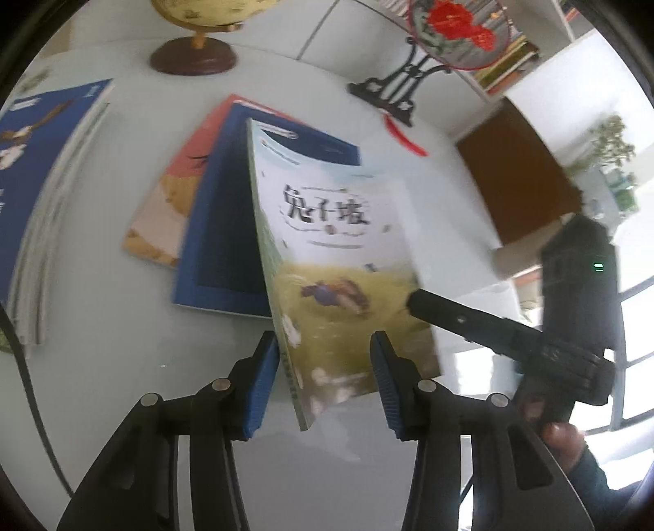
Measured from the camera, the brown cabinet @ x=519, y=175 is 43.9 centimetres away.
Comparing the orange-red book @ x=167, y=213 and the black ornamental fan stand @ x=392, y=90, the more distant object is the black ornamental fan stand.
In the depth comparison of the blue book @ x=220, y=228 and pixel x=539, y=245, the closer one is the blue book @ x=220, y=228.
Between pixel x=251, y=136 and pixel x=274, y=300, the one that comes first in depth is pixel x=274, y=300.
Pixel x=440, y=266 appears at a camera distance of 30.6 centimetres.
Measured from the camera, pixel x=321, y=358 is 16.4 centimetres away.
Seen from the camera, pixel x=334, y=274 lies at a depth of 18.6 centimetres.
Taking depth into account, the brown cabinet @ x=519, y=175 and the blue book @ x=220, y=228 are 64.4 centimetres apart.
